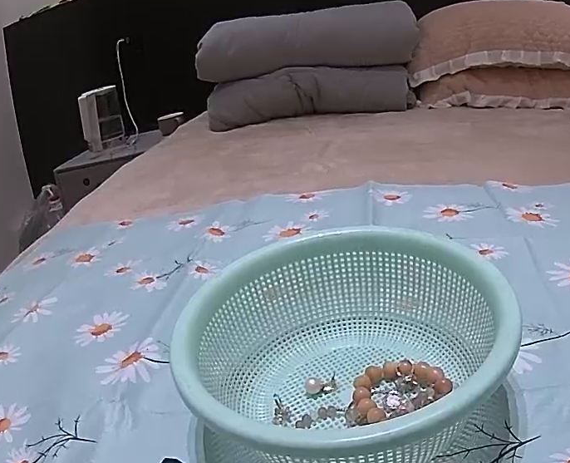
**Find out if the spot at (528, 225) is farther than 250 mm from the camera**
Yep

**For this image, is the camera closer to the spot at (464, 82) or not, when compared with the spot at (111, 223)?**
Nope

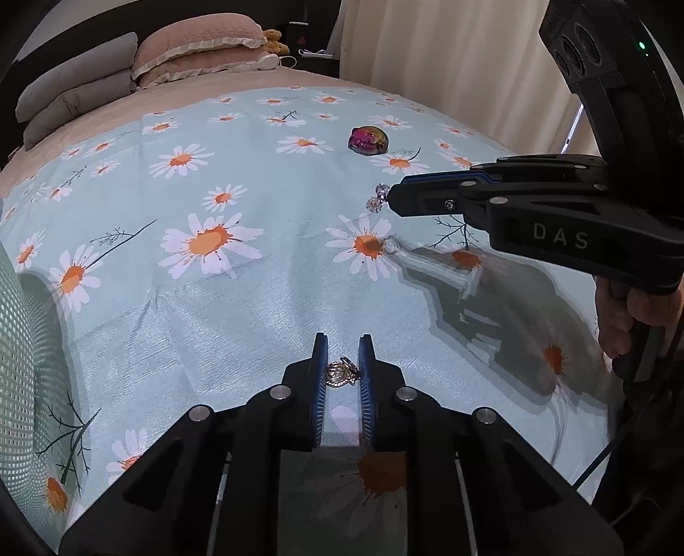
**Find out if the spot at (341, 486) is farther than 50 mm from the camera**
Yep

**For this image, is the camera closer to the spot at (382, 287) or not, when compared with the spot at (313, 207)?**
Yep

